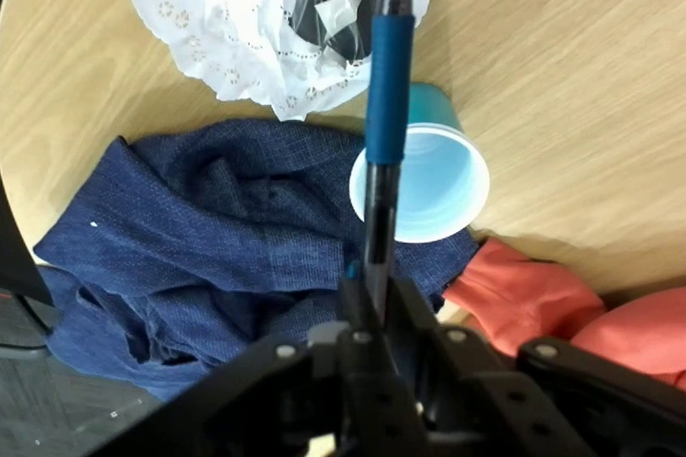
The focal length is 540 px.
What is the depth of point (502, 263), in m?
0.541
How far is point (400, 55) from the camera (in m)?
0.149
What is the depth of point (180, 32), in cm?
45.3
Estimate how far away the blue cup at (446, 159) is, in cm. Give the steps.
Actual size ≈ 11.0 cm
Edges: (439, 239), (451, 104)
Size in the image = sqrt((451 - 439)^2 + (239 - 104)^2) = 136 px
Distance from the camera = focal length * actual size / size in the image = 540 * 11.0 / 136 = 43.7 cm
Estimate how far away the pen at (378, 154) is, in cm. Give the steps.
Actual size ≈ 1.1 cm
Edges: (365, 154), (403, 156)
Size in the image = sqrt((403 - 365)^2 + (156 - 154)^2) = 38 px
Distance from the camera = focal length * actual size / size in the image = 540 * 1.1 / 38 = 15.6 cm
